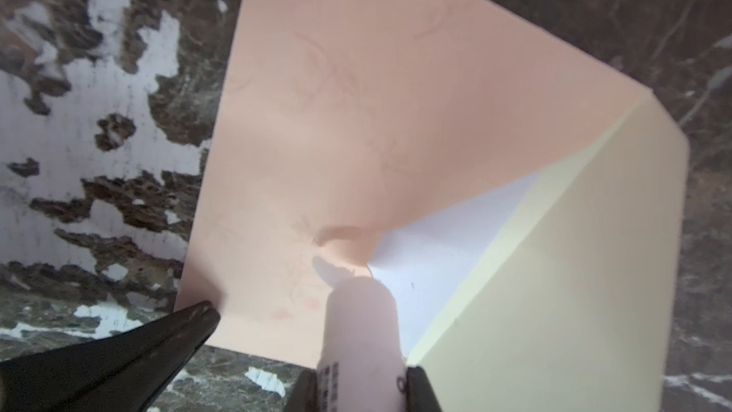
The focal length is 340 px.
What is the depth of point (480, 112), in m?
0.10
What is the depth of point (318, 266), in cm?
12.9
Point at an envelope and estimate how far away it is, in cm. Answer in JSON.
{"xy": [432, 152], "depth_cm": 10.7}
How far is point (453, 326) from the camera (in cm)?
15.0
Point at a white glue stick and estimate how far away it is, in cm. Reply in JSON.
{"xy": [361, 371], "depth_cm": 8.3}
